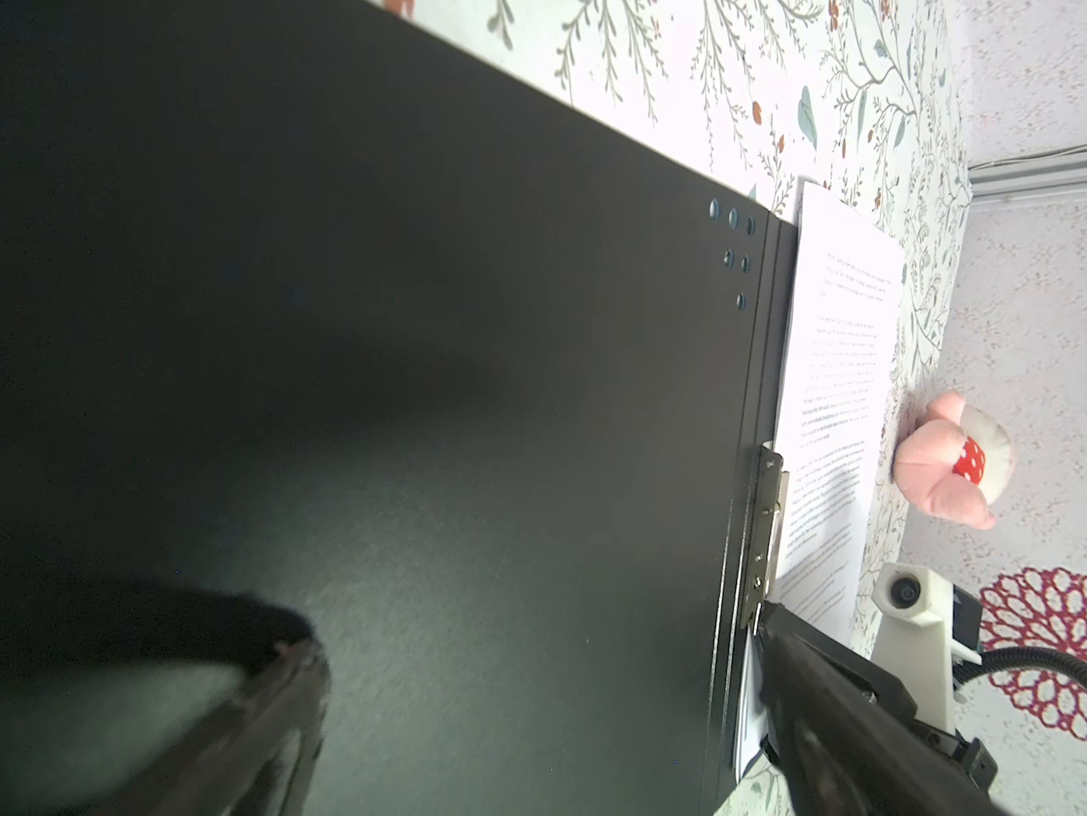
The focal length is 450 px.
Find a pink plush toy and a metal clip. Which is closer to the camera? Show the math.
Pink plush toy: at (953, 463), depth ≈ 44.4 cm
Metal clip: at (772, 477), depth ≈ 23.3 cm
Compare the depths: 23.3 < 44.4
Answer: metal clip
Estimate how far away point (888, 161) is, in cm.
30.2
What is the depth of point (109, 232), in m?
0.066
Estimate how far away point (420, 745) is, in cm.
11.4
